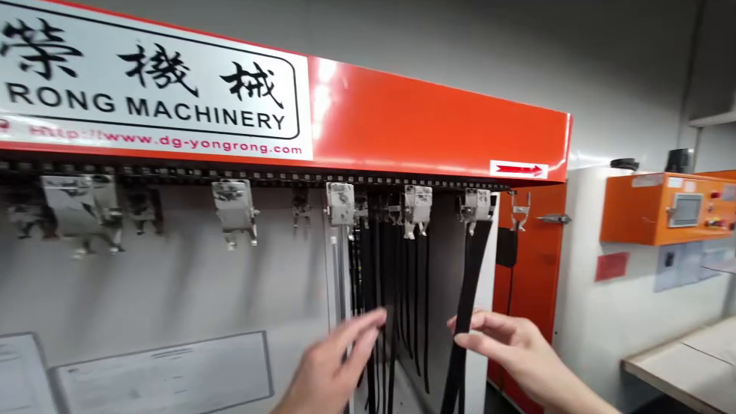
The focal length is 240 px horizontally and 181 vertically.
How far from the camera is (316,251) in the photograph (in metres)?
0.543

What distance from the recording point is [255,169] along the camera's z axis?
28.9 centimetres

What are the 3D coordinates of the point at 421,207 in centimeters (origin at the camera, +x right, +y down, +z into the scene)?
(7.0, 0.1, 30.6)

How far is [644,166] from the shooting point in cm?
227.6

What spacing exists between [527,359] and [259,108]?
40.0 cm

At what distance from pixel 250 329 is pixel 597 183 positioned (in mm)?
1250

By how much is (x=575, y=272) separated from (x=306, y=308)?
1035 mm

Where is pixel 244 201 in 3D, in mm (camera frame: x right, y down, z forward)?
(-117, -6, 258)

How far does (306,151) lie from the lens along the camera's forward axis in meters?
0.286

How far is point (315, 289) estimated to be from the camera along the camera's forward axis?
55.2cm

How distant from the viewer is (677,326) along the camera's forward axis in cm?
101.7

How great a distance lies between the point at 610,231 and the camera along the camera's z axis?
789 mm

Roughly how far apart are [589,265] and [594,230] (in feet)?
0.629

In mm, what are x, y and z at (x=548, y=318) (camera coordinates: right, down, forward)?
(838, 689, 943)

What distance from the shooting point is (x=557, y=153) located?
1.957m

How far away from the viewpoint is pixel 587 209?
2.709 feet
